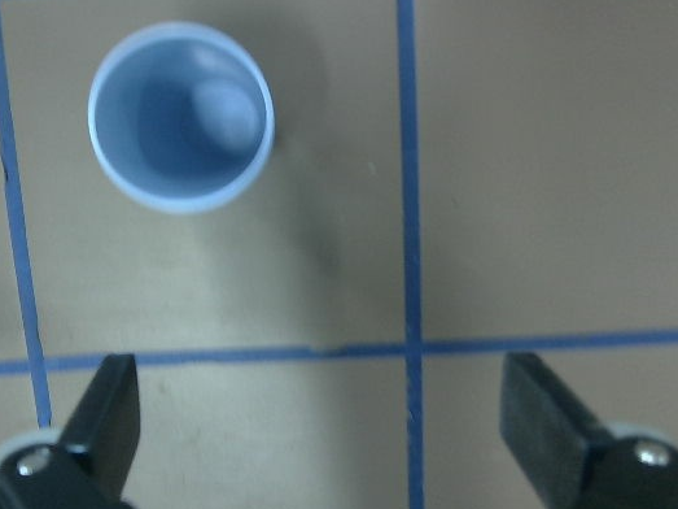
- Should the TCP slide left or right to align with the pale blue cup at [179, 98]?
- Left
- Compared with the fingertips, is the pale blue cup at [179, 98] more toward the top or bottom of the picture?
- Top
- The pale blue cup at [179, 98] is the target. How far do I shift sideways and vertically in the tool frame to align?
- Left: 7.2 cm; up: 6.9 cm
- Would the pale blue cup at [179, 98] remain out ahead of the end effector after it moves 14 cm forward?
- Yes
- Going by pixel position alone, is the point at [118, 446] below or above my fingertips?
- Below
